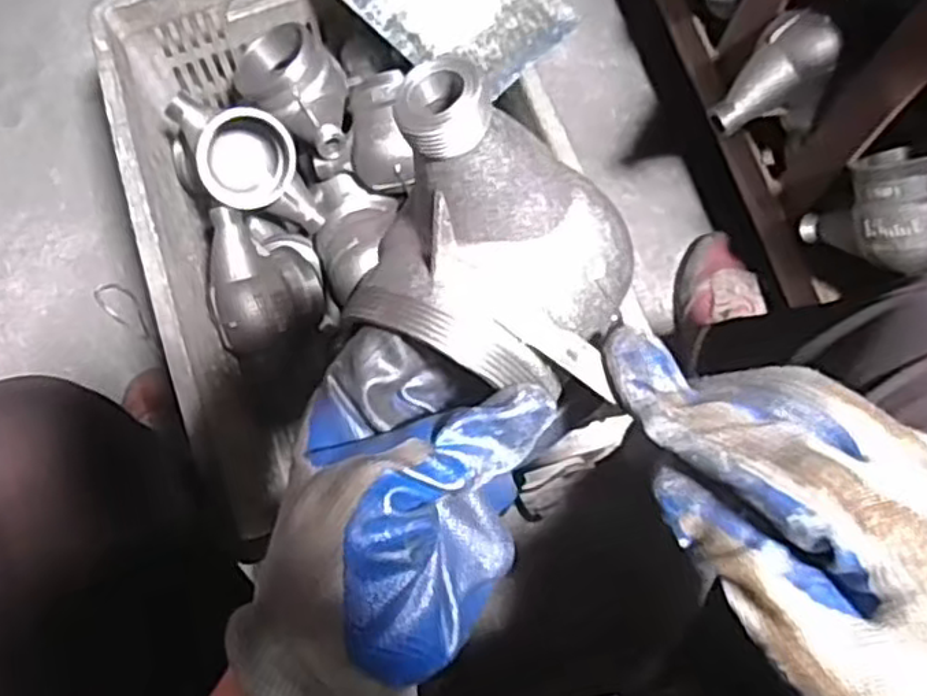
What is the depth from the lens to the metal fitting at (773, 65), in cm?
65.9
